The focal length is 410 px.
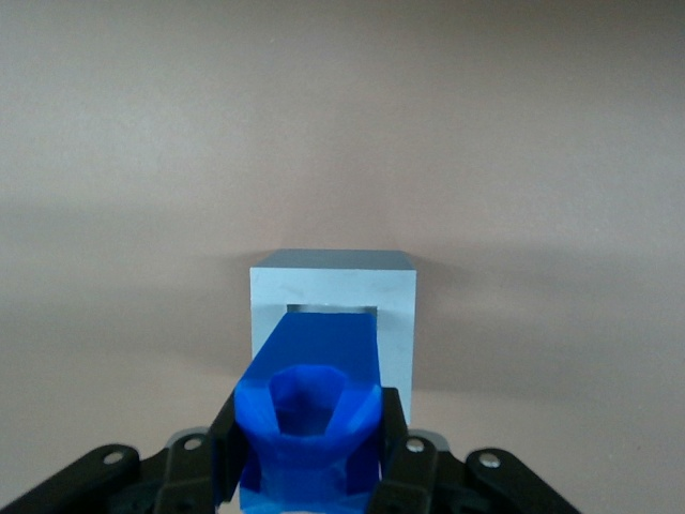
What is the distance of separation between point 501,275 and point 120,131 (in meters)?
0.29

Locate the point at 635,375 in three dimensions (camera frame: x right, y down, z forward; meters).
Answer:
(0.219, 0.089, 0.310)

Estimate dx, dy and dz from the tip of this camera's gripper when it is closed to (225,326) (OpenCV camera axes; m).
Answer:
(-0.082, -0.002, 0.155)

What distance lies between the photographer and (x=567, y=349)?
308mm

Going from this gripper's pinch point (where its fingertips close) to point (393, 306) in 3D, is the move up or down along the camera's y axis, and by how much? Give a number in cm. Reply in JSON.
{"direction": "up", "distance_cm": 2.7}

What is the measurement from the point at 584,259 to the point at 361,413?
0.818 feet

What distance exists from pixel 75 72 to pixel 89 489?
29.8cm

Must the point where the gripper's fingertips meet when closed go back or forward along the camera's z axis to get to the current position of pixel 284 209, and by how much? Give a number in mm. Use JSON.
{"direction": "forward", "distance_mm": 141}

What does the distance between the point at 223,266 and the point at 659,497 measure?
385mm

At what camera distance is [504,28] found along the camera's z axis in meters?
0.28

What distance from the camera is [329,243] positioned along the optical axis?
299 mm

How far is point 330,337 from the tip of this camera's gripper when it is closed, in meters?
0.02

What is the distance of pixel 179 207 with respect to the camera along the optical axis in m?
0.30

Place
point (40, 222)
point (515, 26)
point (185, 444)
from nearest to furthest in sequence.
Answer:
point (185, 444)
point (515, 26)
point (40, 222)

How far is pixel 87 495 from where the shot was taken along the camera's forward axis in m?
0.09

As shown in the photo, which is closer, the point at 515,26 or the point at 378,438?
the point at 378,438

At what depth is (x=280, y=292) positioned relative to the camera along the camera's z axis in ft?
0.74

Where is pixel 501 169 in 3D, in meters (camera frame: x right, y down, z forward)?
(0.109, -0.062, 0.290)

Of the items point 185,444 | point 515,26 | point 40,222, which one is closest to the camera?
point 185,444

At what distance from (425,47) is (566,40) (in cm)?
9.6

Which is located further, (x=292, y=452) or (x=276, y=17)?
(x=276, y=17)

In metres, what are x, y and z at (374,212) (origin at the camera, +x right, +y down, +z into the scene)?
(0.019, -0.032, 0.296)

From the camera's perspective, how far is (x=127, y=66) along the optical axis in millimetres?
284

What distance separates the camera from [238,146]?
29.1 cm

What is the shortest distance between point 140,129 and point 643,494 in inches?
18.60

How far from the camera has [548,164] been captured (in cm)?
28.9

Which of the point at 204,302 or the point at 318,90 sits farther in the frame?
the point at 204,302
